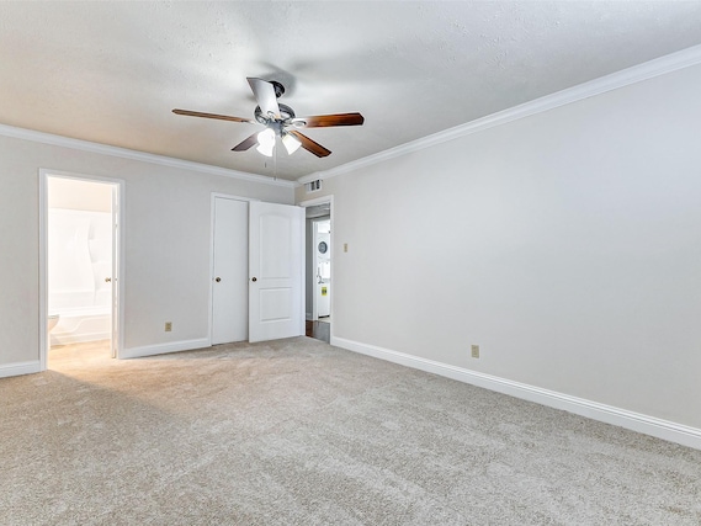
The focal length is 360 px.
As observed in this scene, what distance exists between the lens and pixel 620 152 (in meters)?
2.43

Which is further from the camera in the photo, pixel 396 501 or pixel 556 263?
pixel 556 263

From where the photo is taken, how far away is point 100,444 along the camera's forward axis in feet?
7.28

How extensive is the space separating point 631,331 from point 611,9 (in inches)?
77.0

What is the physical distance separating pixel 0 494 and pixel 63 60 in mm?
2459

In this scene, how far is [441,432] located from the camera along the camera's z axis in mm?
2347

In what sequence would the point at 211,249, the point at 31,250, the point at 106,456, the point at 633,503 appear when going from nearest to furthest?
1. the point at 633,503
2. the point at 106,456
3. the point at 31,250
4. the point at 211,249

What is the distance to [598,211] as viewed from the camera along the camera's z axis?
2540 mm

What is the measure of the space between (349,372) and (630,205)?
9.01 ft

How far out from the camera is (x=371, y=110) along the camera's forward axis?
3.00 m

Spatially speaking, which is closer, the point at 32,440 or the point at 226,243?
the point at 32,440

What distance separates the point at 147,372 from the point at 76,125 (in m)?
2.46

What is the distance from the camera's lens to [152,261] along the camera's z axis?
4.34m

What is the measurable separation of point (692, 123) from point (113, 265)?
5274 mm

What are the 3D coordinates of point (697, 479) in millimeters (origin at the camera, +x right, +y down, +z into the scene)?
(1810, 1130, 1821)

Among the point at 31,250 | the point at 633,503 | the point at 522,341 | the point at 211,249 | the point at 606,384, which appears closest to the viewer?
the point at 633,503

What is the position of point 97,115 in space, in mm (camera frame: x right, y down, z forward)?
(-2182, -1277, 3128)

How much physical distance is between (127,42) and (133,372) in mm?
2985

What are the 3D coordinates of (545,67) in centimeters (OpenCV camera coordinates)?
(129, -130, 234)

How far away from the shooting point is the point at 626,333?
2.42 metres

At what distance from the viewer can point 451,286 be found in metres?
3.48

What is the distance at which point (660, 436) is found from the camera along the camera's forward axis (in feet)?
7.39

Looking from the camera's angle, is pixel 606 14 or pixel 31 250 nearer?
pixel 606 14
